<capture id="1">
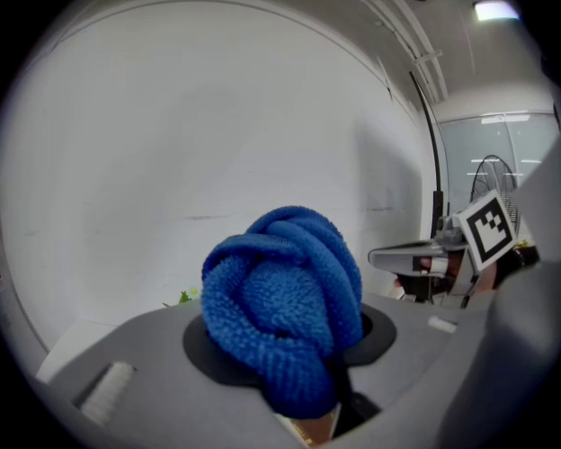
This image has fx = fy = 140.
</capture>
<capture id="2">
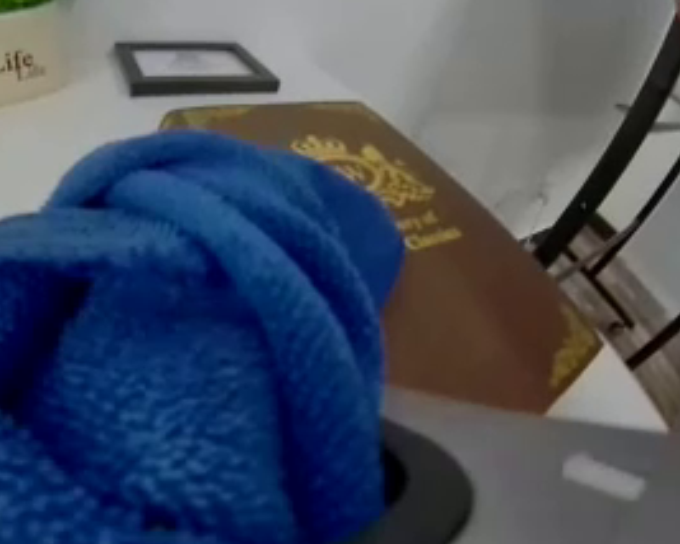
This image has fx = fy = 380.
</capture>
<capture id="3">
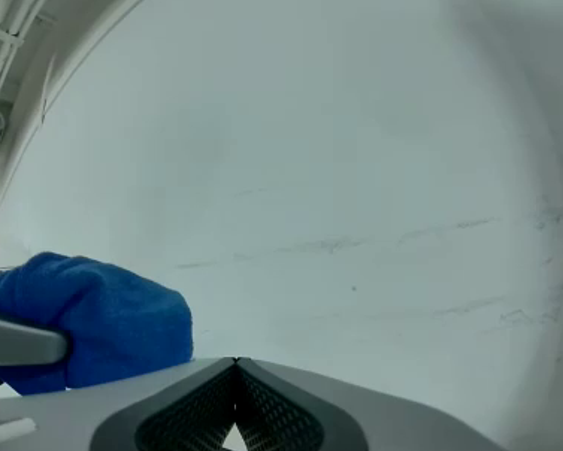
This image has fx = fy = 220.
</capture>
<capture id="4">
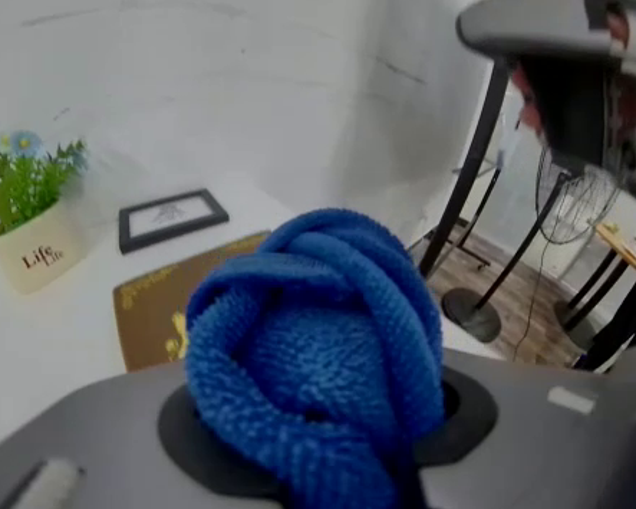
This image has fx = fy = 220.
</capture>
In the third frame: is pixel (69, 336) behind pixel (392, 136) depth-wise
No.
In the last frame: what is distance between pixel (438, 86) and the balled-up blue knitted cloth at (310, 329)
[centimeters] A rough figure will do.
About 103 cm.
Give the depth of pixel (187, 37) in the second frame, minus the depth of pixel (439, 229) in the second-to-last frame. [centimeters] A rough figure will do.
7 cm.
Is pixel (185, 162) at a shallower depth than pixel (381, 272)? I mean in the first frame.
Yes.
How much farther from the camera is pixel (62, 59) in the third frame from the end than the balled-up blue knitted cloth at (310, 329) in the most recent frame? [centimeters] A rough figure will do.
17 cm.
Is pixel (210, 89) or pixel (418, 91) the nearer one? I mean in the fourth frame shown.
Pixel (210, 89).
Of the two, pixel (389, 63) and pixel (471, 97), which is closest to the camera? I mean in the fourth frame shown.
Pixel (389, 63).
